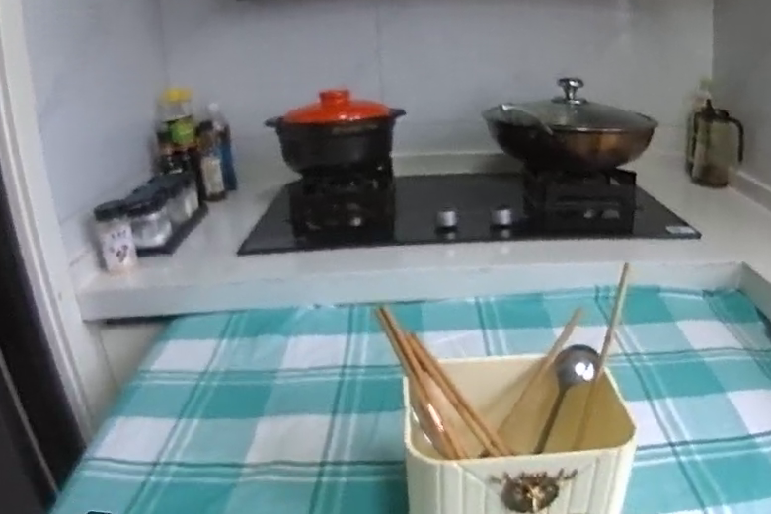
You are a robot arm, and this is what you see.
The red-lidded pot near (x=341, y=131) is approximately 20.0 cm in width.
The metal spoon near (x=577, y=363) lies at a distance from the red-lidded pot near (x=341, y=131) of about 65.5 cm.
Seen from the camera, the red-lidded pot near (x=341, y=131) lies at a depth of 96.2 cm.
